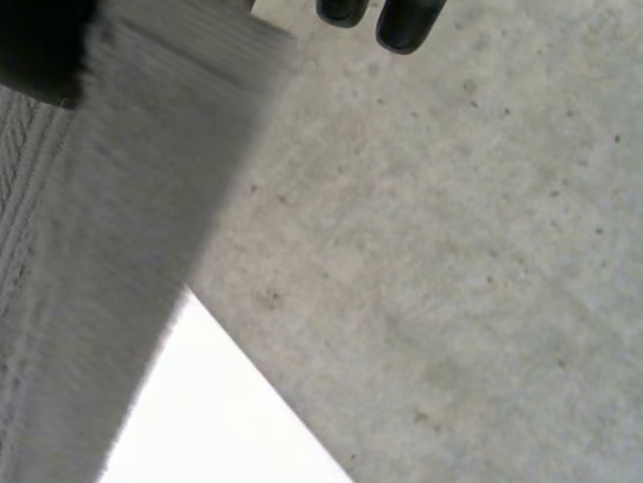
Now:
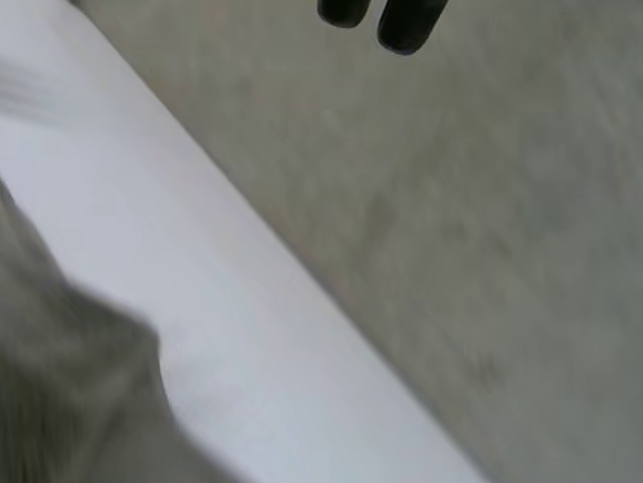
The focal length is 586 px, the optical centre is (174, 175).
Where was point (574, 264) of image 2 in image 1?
[330, 208]
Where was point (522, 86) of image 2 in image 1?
[294, 70]
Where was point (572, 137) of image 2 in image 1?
[328, 109]
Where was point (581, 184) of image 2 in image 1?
[334, 145]
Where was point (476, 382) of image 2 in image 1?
[264, 308]
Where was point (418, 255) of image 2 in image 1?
[222, 209]
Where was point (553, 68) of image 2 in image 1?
[315, 56]
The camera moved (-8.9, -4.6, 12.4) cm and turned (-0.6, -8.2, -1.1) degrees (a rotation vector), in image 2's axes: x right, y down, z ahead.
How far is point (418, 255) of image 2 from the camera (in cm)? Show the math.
Same point in image 1: (222, 209)
Lens distortion: small
Corrected for the turn = (222, 209) rotated by (0.6, 8.2, 1.1) degrees = (307, 205)
Parallax in x = 307 − 418 = -111 px
Pixels from centre = 307 − 174 = 133 px
Depth = (focal length × move right − pixels from centre × move ahead) ÷ parallax = (586 × (-8.9) − 133 × 12.4) ÷ (-111) = (-5215.4 − 1649.2) ÷ (-111) = -6864.6 ÷ (-111) = 61.8 cm
